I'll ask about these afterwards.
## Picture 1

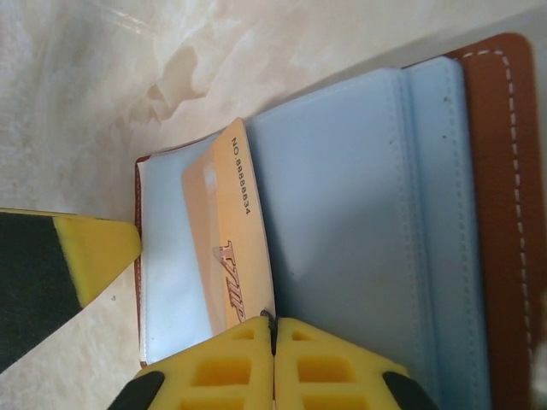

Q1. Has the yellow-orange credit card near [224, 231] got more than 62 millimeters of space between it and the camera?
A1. Yes

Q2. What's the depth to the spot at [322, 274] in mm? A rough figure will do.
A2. 96

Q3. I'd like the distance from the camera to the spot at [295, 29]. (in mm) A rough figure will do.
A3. 110

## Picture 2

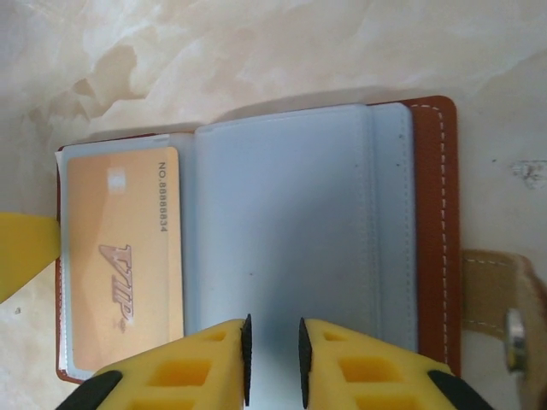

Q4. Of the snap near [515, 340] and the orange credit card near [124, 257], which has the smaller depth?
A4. snap

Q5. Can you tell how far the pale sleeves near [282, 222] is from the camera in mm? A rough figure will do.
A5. 100

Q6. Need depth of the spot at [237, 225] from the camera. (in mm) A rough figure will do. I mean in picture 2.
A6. 106

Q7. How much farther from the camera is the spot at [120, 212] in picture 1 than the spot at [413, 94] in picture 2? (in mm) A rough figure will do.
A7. 95

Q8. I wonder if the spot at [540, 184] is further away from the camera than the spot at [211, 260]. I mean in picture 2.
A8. No

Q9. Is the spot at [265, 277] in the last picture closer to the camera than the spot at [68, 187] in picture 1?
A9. Yes

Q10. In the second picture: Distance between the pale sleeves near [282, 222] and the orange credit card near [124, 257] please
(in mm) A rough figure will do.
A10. 64

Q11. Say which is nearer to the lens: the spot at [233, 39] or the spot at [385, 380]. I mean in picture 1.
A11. spot at [385, 380]

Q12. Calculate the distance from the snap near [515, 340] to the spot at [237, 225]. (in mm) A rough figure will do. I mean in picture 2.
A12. 81

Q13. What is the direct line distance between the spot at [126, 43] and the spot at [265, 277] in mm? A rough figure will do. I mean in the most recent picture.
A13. 116

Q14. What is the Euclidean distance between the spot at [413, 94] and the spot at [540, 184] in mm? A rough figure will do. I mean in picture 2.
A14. 39

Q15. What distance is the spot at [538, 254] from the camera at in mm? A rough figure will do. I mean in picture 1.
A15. 70

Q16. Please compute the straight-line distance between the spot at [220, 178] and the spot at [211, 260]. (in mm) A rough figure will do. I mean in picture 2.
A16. 27

